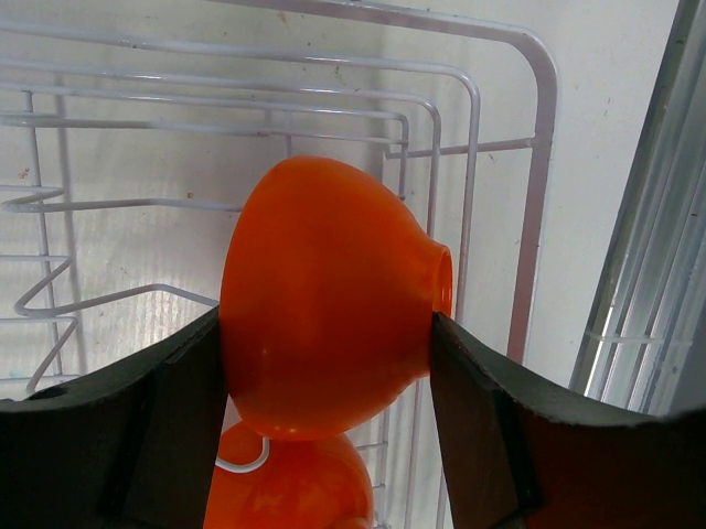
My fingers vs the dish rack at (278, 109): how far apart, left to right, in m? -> 0.035m to the left, approximately.
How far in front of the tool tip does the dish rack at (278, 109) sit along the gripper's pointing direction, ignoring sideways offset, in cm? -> 12.9cm ahead.
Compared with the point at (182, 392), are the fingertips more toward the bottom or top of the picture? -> The fingertips are nearer the top of the picture than the point at (182, 392).
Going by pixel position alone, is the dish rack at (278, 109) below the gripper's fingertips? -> No.
